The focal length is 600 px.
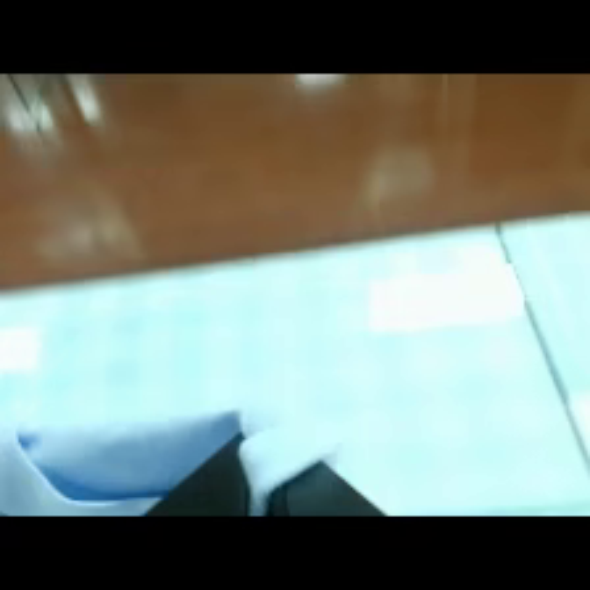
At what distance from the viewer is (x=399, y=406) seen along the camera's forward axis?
0.635 m

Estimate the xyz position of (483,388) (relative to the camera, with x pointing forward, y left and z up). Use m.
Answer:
(0.632, -0.237, -0.062)

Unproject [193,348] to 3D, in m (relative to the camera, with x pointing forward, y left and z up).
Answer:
(0.702, 0.073, -0.023)

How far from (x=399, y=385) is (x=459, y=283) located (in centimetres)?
15.7

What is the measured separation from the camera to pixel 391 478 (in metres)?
0.592

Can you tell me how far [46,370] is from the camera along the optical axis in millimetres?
704

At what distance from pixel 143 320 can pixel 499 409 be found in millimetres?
411

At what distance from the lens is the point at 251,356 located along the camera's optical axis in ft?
2.248

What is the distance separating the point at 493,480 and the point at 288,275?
333 mm

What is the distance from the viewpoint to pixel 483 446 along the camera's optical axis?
597mm

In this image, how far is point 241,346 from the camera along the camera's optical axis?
69.4cm

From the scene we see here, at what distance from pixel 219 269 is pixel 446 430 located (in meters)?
0.339

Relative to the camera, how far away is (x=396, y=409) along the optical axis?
2.076 ft

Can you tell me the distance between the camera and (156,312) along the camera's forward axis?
29.06 inches

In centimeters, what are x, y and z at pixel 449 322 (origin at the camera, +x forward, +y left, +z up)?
(68.3, -21.8, 0.7)

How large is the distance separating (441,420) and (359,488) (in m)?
0.112

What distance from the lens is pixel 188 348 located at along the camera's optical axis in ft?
2.310

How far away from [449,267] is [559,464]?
0.853ft
